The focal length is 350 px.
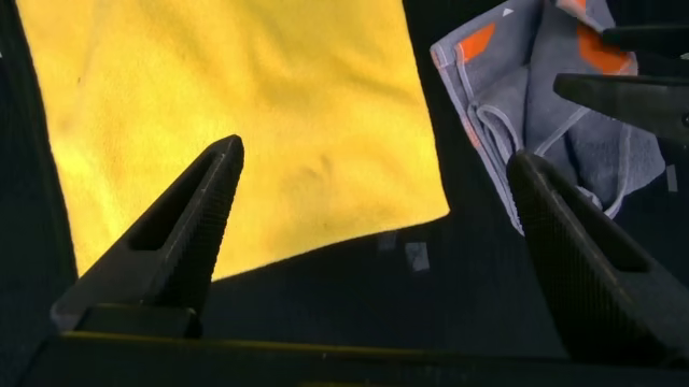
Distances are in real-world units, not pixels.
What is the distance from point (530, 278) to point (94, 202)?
365mm

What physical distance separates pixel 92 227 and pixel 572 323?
0.270m

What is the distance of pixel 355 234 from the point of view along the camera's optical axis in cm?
27.3

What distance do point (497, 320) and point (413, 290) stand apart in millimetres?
90

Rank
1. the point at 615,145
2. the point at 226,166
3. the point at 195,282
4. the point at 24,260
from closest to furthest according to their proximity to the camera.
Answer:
the point at 195,282, the point at 226,166, the point at 24,260, the point at 615,145

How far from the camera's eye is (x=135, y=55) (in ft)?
0.765

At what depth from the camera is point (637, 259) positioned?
0.082 meters

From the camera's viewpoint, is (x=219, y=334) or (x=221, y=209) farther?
(x=219, y=334)

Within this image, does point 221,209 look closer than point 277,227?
Yes

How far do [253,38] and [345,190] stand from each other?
0.429ft

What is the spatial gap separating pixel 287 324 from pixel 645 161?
0.366 m

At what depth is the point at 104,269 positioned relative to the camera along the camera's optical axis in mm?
73

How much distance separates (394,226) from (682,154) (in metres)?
0.346

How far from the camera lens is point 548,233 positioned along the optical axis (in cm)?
9.8

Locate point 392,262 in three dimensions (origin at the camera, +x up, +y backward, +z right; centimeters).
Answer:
(-5.9, -28.9, 4.5)

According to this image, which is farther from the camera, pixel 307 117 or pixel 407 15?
pixel 407 15

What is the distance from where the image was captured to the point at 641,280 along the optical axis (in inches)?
3.01

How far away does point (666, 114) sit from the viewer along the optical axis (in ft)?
0.530

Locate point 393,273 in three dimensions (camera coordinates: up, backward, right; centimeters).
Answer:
(-6.8, -28.9, 4.6)

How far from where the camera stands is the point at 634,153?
1.054 feet

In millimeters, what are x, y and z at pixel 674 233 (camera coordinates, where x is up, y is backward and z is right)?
(-45, -372, 363)

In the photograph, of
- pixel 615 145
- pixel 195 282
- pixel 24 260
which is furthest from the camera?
pixel 615 145

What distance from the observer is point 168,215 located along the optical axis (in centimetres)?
8.9
